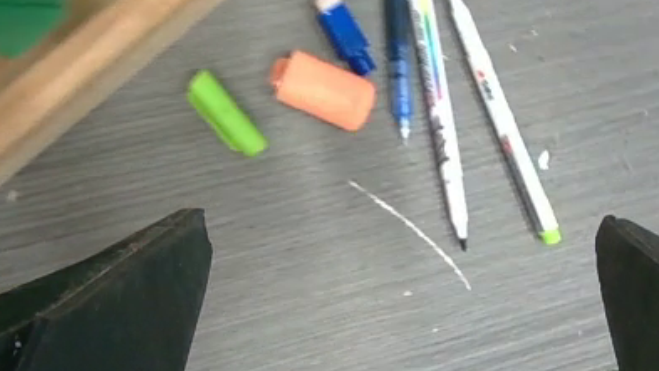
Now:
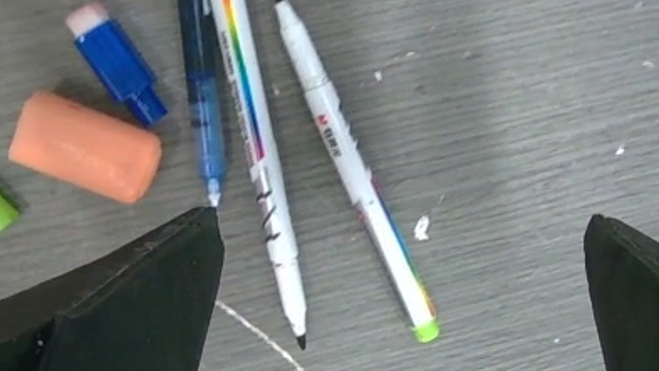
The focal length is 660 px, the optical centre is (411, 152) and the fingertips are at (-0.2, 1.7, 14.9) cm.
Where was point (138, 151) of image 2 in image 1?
[360, 94]
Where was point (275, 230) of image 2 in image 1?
[447, 155]
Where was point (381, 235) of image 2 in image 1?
[520, 163]
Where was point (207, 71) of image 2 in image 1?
[402, 39]
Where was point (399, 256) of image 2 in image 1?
[533, 178]
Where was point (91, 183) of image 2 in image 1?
[329, 116]
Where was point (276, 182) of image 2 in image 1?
[448, 119]
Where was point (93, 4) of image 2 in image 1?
out of view
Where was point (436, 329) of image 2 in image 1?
[559, 236]
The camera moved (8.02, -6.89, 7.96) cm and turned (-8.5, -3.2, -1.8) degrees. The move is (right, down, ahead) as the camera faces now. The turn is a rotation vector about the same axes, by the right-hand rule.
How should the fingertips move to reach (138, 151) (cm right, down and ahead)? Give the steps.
Same point in image 1: (360, 94)
Lens distortion: small
With the camera's turn undone = (360, 94) rotated by (8.5, 3.2, 1.8) degrees = (400, -7)
Parallax in x = 400 − 138 = 262 px
Pixels from centre = 400 − 411 = -11 px
Depth = (focal length × move right − pixels from centre × move ahead) / parallax = (660 × 8.02 − (-11) × 7.96) / 262 = (5293.2 − (-87.56)) / 262 = 5380.76 / 262 = 20.5 cm
Right of the camera = (x − centre x) × depth / focal length = (138 − 411) × 20.5 / 660 = -8.5 cm
Down from the camera = (y − centre y) × depth / focal length = (151 − 152) × 20.5 / 660 = 0.0 cm
Offset = (right, down, depth) − fingertips = (-8.5, 0.0, 20.5) − (-0.2, 1.7, 14.9) = (-8.3, -1.7, 5.6) cm
If I closed now, would that point be between the fingertips? no
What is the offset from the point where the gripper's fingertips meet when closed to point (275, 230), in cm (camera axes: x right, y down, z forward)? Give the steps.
Same point in image 1: (447, 155)
Lens distortion: small
With the camera's turn undone = (447, 155) rotated by (8.5, 3.2, 1.8) degrees = (486, 58)
Parallax in x = 486 − 275 = 211 px
Pixels from centre = 486 − 411 = 75 px
Depth = (focal length × move right − pixels from centre × move ahead) / parallax = (660 × 8.02 − 75 × 7.96) / 211 = (5293.2 − 597) / 211 = 4696.2 / 211 = 22.3 cm
Right of the camera = (x − centre x) × depth / focal length = (275 − 411) × 22.3 / 660 = -4.6 cm
Down from the camera = (y − centre y) × depth / focal length = (230 − 152) × 22.3 / 660 = 2.6 cm
Offset = (right, down, depth) − fingertips = (-4.6, 2.6, 22.3) − (-0.2, 1.7, 14.9) = (-4.4, 0.9, 7.4) cm
If I closed now, would that point be between the fingertips? no
